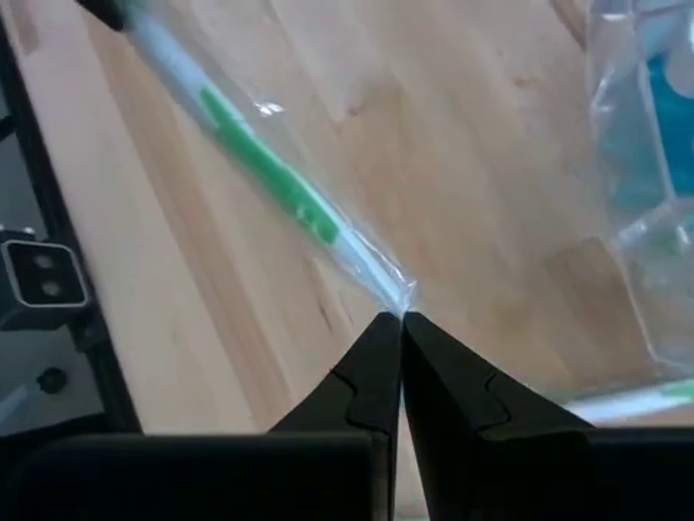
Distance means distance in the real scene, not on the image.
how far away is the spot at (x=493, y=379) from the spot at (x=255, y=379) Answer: about 214 mm
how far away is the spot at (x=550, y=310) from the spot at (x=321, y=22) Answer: about 211 mm
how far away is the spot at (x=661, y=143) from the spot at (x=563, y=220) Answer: about 77 mm
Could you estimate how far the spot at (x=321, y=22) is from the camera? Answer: about 283 mm
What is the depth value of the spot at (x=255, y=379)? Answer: about 268 mm
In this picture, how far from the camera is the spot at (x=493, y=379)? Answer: about 73 mm
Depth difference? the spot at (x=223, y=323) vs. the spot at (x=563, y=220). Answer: about 48 mm
